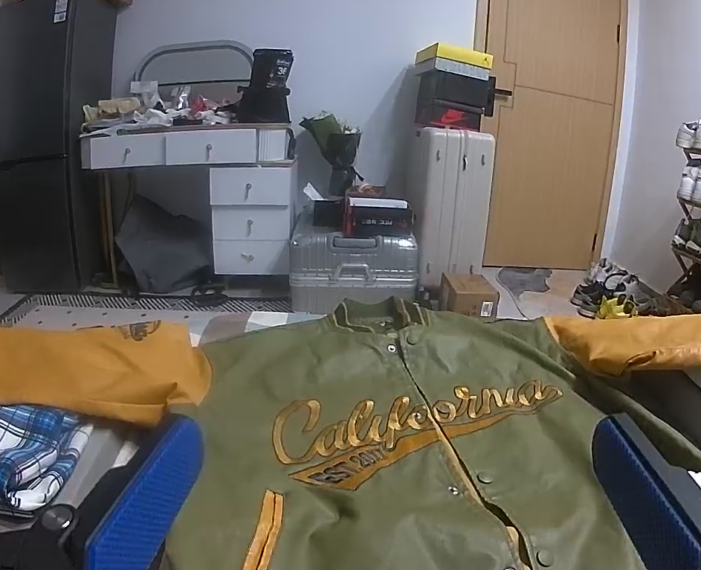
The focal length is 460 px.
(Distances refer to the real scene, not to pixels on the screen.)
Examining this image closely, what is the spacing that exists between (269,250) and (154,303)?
1.788 feet

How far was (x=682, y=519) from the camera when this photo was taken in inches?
2.37

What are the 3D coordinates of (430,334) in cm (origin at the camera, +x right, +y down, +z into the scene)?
(11.3, 7.0, 64.7)

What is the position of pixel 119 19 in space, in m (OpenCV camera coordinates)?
(-1.193, -1.308, 1.820)

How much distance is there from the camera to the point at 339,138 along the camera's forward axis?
1917 millimetres

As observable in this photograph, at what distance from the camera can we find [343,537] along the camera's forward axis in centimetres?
32.1

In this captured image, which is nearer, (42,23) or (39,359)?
(39,359)

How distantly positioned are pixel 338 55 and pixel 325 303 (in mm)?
1178

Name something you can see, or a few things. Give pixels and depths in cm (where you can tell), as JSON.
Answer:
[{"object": "green varsity jacket", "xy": [396, 493]}, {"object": "fridge", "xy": [40, 137], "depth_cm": 161.0}, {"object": "door", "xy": [543, 94], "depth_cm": 209.6}]

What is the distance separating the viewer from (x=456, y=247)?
183.4cm

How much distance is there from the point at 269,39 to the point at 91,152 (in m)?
0.959

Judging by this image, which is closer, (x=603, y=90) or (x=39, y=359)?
(x=39, y=359)

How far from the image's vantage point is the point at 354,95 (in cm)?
205.6

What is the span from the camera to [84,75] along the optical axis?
1.659 m

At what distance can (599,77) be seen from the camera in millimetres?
2064

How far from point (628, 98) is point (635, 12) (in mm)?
537

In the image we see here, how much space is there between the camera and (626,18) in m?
1.915
